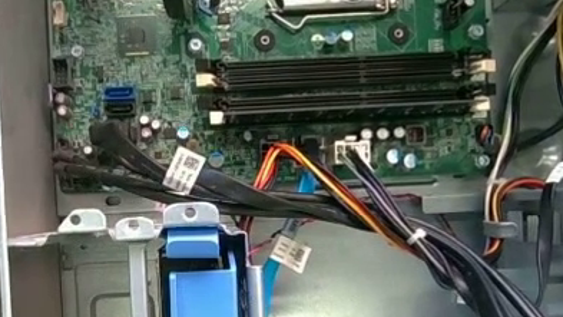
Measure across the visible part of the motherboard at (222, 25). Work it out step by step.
True size ≈ 24.5 cm
Endpoints: (50, 25), (486, 25)
Apparent size = 486 - 50 = 436 px
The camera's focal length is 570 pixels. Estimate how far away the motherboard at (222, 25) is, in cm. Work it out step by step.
Distance from the camera = focal length · true size / apparent size = 570 · 24.5 / 436 = 32.0 cm
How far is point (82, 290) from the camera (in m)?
0.33
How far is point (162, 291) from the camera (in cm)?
18.2
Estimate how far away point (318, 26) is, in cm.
31.6
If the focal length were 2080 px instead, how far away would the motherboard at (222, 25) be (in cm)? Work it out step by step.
Distance from the camera = focal length · true size / apparent size = 2080 · 24.5 / 436 = 116.9 cm
